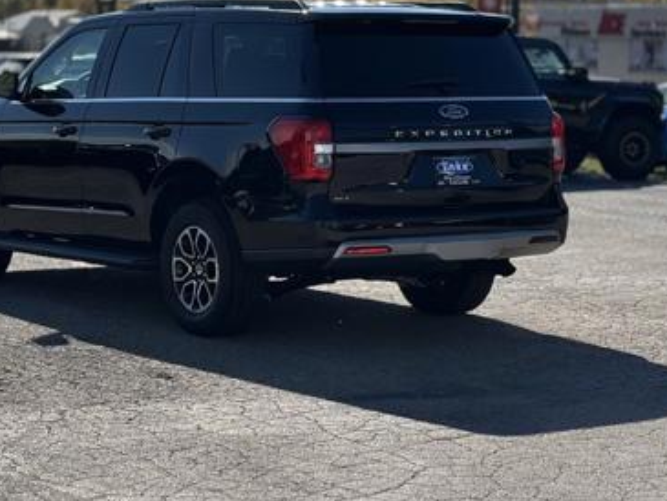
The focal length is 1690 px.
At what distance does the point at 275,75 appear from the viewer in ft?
30.8

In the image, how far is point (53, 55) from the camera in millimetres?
11202

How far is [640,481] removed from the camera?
21.7 feet

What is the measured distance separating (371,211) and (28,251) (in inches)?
126

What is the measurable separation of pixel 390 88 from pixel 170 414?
2.55 metres

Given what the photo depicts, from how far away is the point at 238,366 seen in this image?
889cm

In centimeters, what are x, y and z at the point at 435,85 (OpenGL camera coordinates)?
(58, 93, -953)

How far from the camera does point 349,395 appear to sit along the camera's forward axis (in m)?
8.16

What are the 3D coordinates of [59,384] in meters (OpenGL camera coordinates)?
(-1.36, -0.67, -8.34)

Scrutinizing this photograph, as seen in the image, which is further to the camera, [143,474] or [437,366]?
[437,366]

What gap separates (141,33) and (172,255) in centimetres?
154

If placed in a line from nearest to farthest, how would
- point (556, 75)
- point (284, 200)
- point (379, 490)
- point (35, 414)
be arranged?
point (379, 490)
point (35, 414)
point (284, 200)
point (556, 75)

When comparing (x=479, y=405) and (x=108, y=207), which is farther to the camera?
(x=108, y=207)

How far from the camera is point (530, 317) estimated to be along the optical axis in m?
10.7

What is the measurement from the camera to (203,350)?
368 inches

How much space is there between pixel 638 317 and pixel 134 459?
4.74 metres

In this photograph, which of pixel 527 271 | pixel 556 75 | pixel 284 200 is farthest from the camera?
pixel 556 75

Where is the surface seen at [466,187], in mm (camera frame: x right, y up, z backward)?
(737, 349, -9383)

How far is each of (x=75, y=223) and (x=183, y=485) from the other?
467 centimetres

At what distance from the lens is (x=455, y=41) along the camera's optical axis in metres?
9.74

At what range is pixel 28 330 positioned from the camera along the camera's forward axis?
32.7ft

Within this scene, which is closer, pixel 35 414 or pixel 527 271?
pixel 35 414

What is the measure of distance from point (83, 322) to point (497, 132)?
9.17 feet
